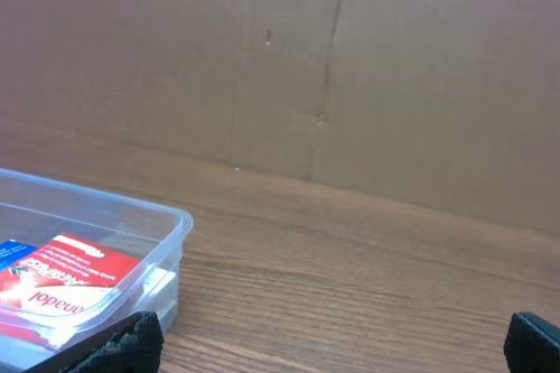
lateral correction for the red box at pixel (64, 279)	left
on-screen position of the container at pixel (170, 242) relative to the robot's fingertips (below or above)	above
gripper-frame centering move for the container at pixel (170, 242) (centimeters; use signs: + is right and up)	[-11.5, -6.6]
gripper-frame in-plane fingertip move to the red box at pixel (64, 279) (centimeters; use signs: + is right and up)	[-18.2, -8.1]
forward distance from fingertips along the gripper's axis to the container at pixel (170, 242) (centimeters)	15.3
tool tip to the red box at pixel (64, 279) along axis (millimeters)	129
